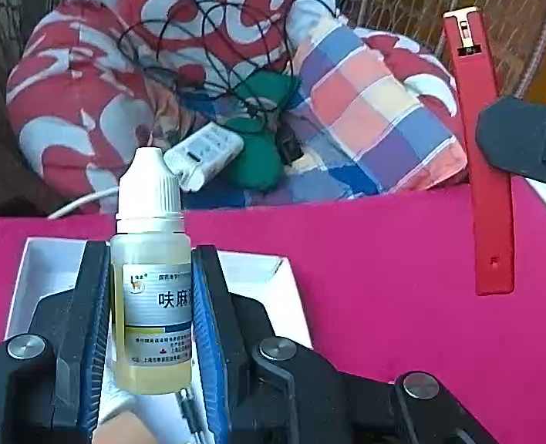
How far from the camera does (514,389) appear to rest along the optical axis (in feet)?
1.615

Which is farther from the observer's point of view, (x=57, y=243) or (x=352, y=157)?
(x=352, y=157)

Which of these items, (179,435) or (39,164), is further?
(39,164)

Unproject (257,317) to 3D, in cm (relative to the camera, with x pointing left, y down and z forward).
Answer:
(0.3, 1.9, 9.6)

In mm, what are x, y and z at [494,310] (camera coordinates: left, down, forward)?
(-296, 122, 569)

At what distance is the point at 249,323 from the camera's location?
0.308ft

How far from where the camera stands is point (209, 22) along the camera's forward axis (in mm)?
781

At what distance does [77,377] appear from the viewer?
7.1 centimetres

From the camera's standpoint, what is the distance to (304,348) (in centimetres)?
8.5

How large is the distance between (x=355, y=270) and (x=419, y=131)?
0.837ft

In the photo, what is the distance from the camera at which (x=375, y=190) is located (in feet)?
2.231

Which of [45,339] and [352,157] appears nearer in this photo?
[45,339]

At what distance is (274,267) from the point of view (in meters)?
0.472

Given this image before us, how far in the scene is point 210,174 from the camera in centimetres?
54.3

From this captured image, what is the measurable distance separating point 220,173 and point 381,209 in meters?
0.222

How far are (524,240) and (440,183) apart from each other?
181 mm
